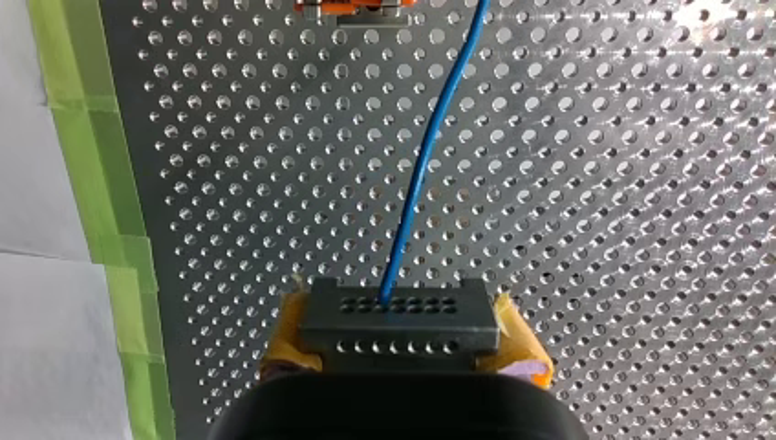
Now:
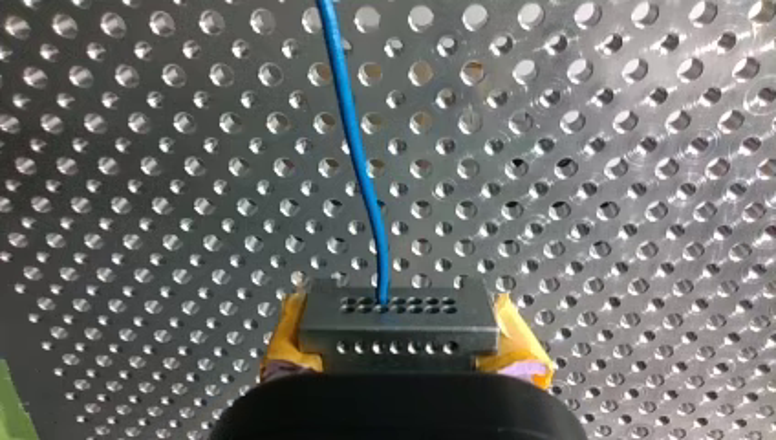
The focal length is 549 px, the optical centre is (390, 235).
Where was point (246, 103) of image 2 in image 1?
[361, 260]
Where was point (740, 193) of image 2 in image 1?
[647, 321]
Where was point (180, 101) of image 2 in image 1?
[324, 257]
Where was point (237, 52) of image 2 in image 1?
[360, 234]
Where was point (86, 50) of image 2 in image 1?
[276, 229]
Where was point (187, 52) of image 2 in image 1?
[332, 233]
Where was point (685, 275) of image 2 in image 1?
[620, 369]
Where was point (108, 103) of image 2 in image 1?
[282, 256]
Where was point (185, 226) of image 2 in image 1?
hidden
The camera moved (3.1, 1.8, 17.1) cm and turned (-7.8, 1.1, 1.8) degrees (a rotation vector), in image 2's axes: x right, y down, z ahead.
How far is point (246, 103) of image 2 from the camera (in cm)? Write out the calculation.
In image 1: (361, 260)
Lens distortion: small
Corrected for the turn = (361, 260) rotated by (7.8, -1.1, -1.8) degrees = (350, 186)
Shift in x = 350 − 246 = 104 px
Pixels from centre = 350 − 390 = -40 px
Depth = (focal length × move right − pixels from centre × move ahead) ÷ shift = (549 × 3.1 − (-40) × 17.1) ÷ 104 = (1701.9 − (-684)) ÷ 104 = 2385.9 ÷ 104 = 22.9 cm
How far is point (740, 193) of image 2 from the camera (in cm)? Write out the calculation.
In image 1: (647, 321)
Lens distortion: small
Corrected for the turn = (647, 321) rotated by (7.8, -1.1, -1.8) degrees = (633, 237)
Shift in x = 633 − 740 = -107 px
Pixels from centre = 633 − 390 = 243 px
Depth = (focal length × move right − pixels from centre × move ahead) ÷ shift = (549 × 3.1 − 243 × 17.1) ÷ (-107) = (1701.9 − 4155.3) ÷ (-107) = -2453.4 ÷ (-107) = 22.9 cm
